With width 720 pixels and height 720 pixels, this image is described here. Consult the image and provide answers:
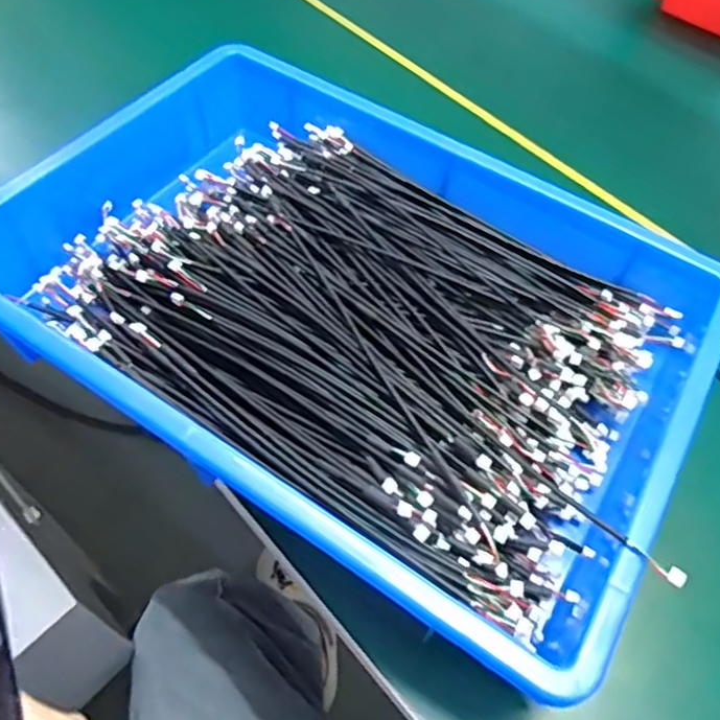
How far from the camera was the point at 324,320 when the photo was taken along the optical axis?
420 millimetres

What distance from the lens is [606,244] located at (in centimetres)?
46.5

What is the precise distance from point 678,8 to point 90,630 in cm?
87.9

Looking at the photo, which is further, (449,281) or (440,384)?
(449,281)

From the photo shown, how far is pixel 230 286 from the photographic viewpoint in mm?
434

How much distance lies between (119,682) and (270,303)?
41.2 cm

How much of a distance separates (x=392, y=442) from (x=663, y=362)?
220 millimetres

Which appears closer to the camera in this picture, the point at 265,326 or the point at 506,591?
the point at 506,591

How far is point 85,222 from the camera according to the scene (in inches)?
20.02

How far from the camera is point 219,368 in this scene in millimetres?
427

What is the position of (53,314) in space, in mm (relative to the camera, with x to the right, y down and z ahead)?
(-212, -34, 475)

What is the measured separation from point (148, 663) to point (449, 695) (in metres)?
0.360

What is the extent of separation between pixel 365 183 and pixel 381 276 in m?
0.089

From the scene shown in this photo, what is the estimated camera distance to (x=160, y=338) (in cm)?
40.8

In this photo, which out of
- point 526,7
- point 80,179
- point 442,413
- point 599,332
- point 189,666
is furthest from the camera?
point 526,7

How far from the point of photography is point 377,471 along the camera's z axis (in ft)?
1.194

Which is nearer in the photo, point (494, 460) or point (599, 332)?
point (494, 460)

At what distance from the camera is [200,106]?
0.538 meters

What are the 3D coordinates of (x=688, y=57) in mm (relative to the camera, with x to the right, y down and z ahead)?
(421, -387, 800)

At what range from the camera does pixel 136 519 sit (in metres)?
1.281

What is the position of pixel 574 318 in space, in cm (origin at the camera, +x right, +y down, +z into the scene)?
(14.2, -2.8, 43.5)

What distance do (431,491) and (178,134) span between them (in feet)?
1.189

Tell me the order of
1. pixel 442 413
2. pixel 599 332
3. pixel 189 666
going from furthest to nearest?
pixel 189 666 > pixel 599 332 > pixel 442 413
